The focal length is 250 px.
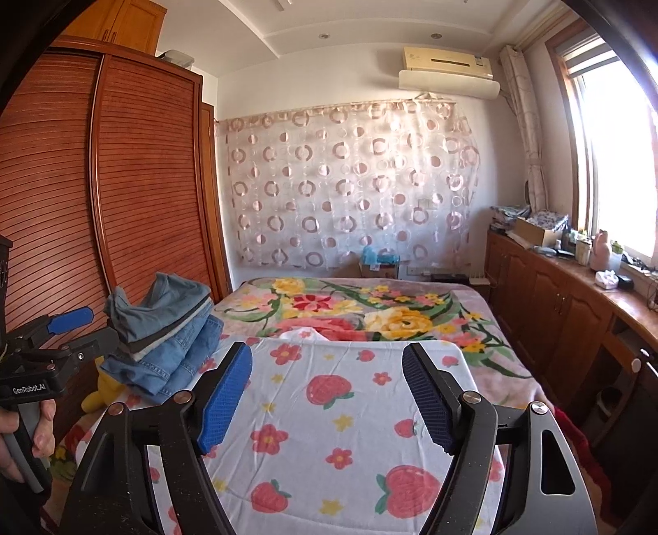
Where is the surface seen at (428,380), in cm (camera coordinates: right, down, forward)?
(3.8, 3.4, 8.8)

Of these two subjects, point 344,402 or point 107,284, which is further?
point 107,284

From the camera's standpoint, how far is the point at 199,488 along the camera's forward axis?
0.149ft

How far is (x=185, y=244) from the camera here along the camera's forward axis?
48.93 inches

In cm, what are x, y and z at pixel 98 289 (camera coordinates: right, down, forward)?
(-82.3, 1.1, 71.6)

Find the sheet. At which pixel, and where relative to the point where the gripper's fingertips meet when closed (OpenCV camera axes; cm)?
(329, 411), offset (0.8, 16.1, 26.4)

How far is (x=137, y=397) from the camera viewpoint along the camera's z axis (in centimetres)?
39.7

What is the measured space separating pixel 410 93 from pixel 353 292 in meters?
1.68

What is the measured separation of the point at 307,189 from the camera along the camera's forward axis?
2.13 m

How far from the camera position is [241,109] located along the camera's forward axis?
1.94 m

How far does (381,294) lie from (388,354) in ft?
3.16

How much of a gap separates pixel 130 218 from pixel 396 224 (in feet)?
6.21

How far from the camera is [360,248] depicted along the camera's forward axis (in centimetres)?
224.6

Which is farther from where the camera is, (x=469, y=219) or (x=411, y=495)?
(x=469, y=219)

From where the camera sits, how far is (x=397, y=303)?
1.34m

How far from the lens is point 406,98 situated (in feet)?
5.51

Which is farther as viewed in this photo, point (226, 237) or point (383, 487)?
point (226, 237)

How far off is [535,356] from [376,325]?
43.05 inches
